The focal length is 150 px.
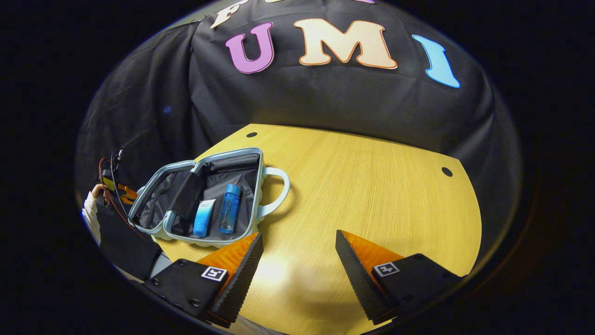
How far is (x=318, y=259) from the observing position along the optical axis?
23.4 centimetres

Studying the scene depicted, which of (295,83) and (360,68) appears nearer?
(360,68)

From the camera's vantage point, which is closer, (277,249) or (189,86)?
(277,249)

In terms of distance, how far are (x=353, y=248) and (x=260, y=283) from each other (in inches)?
8.45

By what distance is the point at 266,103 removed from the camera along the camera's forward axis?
623mm

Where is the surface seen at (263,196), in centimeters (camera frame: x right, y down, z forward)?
(-9.0, 6.7, 37.6)

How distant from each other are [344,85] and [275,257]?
61.8 centimetres

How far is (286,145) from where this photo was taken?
1.854 feet

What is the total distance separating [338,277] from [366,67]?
2.202 ft

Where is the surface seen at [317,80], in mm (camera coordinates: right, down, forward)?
(73, -396, 466)

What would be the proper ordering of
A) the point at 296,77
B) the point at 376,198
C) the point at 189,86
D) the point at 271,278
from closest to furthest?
the point at 271,278 → the point at 376,198 → the point at 296,77 → the point at 189,86

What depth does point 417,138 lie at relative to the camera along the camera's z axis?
465 mm

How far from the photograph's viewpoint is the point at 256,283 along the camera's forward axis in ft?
0.645

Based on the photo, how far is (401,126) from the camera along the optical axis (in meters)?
0.466

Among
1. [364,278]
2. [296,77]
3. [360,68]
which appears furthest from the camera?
[296,77]

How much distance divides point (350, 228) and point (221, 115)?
912 mm

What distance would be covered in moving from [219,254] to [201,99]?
3.316 ft

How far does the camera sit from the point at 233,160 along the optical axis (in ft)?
1.399

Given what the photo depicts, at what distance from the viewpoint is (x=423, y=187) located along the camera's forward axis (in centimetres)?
32.9

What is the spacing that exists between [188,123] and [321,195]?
0.973m

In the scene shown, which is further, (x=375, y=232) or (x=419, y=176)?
(x=419, y=176)

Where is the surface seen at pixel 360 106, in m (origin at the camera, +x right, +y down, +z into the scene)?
(0.236, -0.284, 0.482)

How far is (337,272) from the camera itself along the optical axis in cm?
20.6
